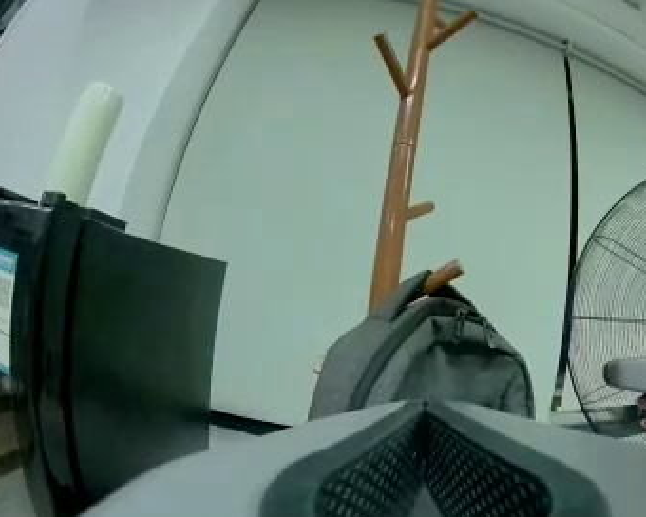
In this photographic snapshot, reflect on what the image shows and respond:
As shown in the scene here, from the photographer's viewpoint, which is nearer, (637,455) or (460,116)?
(637,455)

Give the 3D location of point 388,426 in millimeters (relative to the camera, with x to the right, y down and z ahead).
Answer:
(19, 58, 88)

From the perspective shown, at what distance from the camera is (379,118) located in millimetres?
1129

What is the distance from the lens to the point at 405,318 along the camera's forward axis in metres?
0.244

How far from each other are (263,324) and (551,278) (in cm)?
117.8

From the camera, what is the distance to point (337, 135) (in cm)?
114.3

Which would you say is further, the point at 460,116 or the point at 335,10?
the point at 335,10

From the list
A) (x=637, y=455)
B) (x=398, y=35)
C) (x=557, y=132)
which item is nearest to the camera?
(x=637, y=455)

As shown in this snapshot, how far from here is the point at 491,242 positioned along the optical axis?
0.990 metres

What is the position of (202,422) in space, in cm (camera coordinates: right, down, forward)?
(-25.3, 31.4, 53.5)

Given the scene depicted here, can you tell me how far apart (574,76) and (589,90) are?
117 millimetres

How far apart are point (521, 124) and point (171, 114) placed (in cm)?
151.9

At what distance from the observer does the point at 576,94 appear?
100.8 cm

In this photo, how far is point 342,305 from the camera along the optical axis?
1052 millimetres

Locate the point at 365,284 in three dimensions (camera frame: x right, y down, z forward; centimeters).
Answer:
(15.3, 9.4, 104.8)

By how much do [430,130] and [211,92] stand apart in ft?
3.299

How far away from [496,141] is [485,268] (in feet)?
1.907

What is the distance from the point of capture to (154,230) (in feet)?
3.885

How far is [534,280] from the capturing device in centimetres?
94.0

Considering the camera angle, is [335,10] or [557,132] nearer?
[557,132]

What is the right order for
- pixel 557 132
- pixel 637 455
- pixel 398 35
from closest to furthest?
1. pixel 637 455
2. pixel 557 132
3. pixel 398 35

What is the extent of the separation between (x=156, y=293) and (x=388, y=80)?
4.028 feet

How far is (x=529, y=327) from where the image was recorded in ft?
3.018
